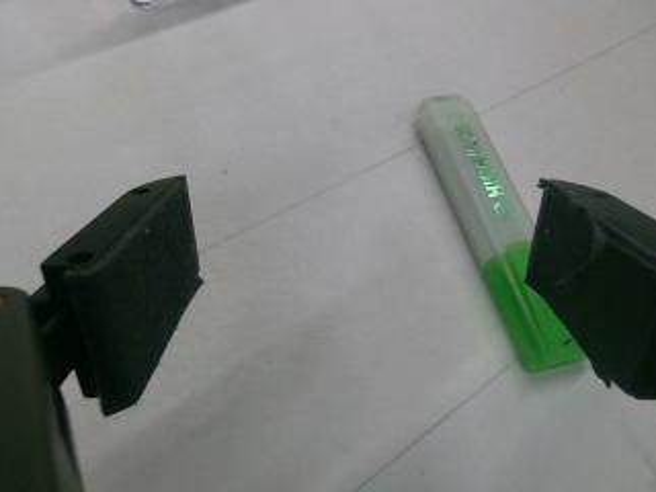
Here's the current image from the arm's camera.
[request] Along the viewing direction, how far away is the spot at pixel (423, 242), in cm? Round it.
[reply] about 17 cm
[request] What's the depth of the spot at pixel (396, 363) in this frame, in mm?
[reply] about 145 mm
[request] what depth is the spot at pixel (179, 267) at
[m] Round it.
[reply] about 0.10 m
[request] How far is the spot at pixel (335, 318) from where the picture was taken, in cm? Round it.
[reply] about 15 cm
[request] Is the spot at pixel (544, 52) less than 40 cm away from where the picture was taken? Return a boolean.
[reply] true
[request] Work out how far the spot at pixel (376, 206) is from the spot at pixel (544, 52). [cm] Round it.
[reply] about 14 cm
